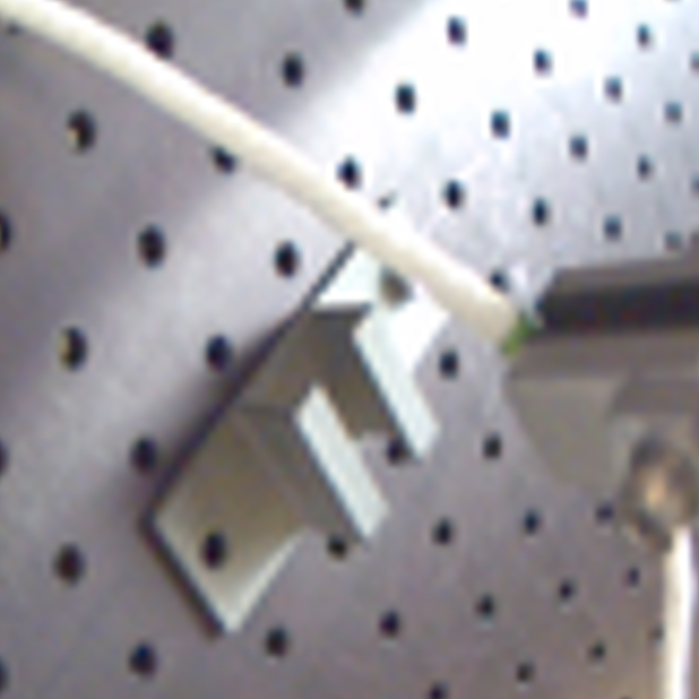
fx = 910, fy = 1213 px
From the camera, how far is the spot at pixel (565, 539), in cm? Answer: 28.1 cm
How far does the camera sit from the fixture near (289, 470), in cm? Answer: 20.6 cm
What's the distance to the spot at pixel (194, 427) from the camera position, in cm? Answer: 20.7 cm
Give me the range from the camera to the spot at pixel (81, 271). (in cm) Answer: 19.0 cm
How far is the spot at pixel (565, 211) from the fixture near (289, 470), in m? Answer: 0.121 m
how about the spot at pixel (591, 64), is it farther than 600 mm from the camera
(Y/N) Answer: N
